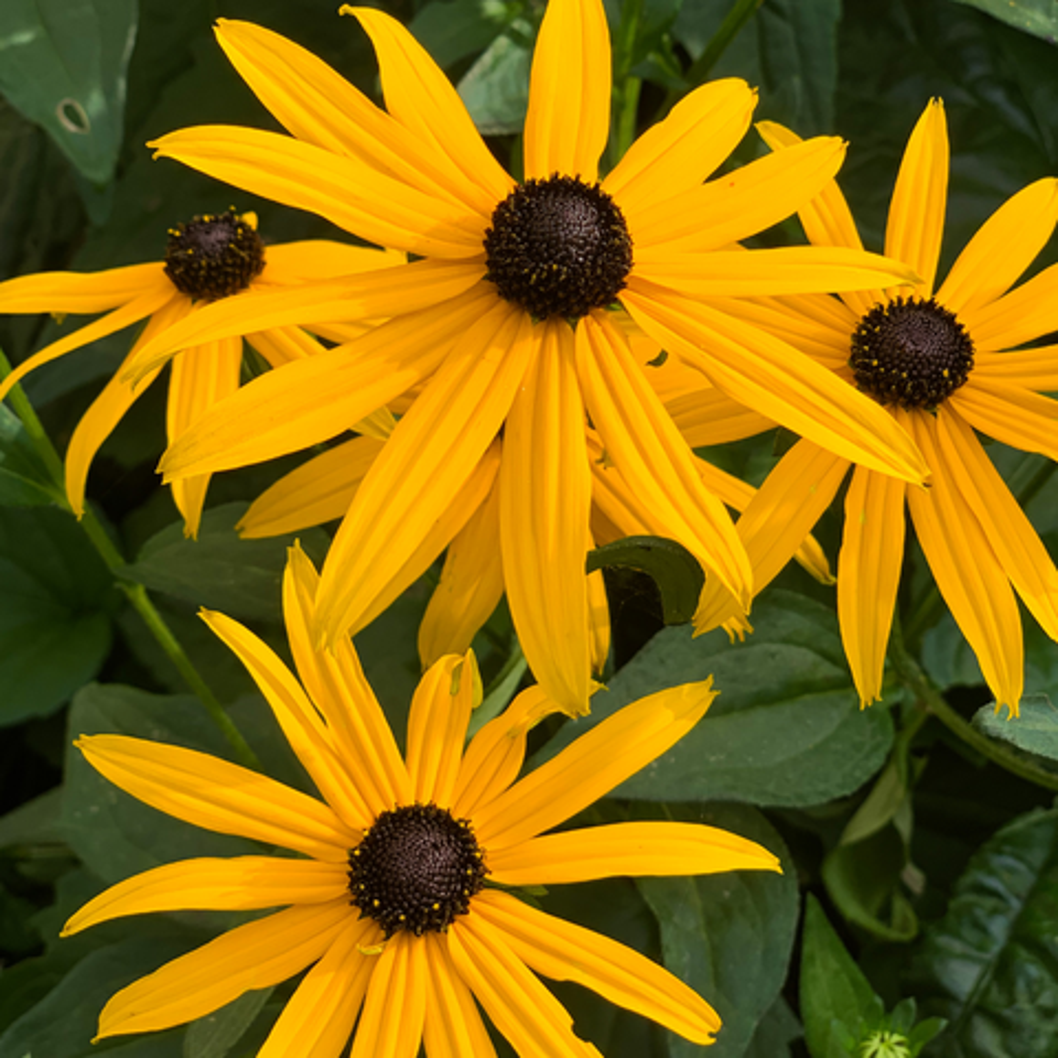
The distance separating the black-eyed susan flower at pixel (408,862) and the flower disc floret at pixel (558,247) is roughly 7 cm.
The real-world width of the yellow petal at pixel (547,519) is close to 1 cm.
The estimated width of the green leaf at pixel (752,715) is 3 cm.
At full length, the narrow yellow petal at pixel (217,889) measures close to 3 cm.
